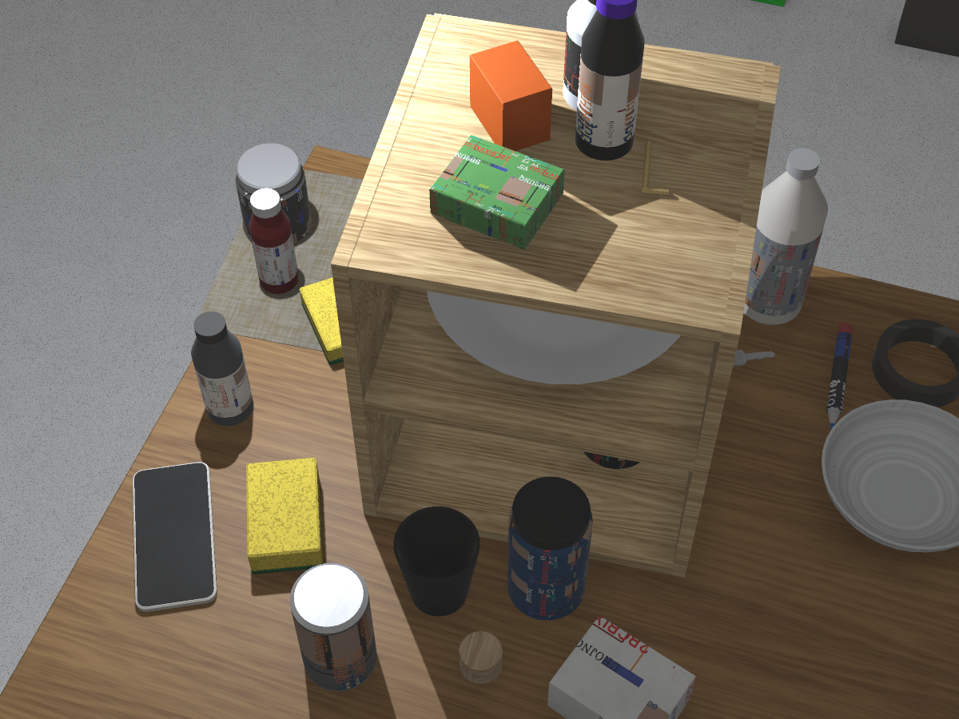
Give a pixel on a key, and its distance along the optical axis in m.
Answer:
[750,356], 1.500 m

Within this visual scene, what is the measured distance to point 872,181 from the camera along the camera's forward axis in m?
2.547

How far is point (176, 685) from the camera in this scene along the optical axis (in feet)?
4.212

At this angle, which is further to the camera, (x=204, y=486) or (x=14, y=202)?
(x=14, y=202)

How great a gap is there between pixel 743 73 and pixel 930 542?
479mm

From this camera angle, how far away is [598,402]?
1234mm

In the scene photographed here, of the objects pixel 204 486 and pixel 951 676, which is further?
pixel 204 486

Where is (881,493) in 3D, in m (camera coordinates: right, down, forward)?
(0.391, 0.130, 1.397)

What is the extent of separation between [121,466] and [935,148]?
5.017ft

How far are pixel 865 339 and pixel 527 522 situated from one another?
499mm

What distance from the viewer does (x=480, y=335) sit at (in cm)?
126.2

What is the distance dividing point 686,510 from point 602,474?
0.523 feet

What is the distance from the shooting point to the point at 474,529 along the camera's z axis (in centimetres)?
127.9

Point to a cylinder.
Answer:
[480, 657]

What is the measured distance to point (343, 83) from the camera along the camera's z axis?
2.707 m

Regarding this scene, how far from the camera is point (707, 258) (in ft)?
3.599

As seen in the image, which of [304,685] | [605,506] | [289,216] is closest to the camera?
[304,685]

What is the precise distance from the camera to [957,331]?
1.523 metres

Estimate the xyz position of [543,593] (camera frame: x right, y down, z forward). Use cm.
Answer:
(5.6, 20.8, 127.4)
